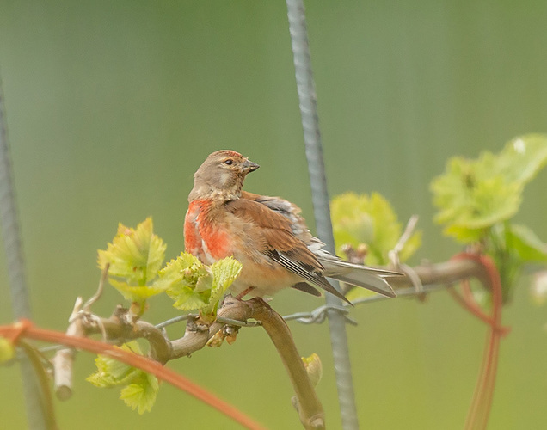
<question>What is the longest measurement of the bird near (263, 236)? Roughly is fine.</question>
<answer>Probably 12 cm.</answer>
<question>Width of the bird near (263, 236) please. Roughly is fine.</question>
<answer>The bird near (263, 236): about 5 cm.</answer>
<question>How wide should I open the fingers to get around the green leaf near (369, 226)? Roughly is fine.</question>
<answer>Maybe 4 cm.</answer>
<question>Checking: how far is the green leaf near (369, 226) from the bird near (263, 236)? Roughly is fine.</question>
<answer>About 9 cm, straight-line.</answer>
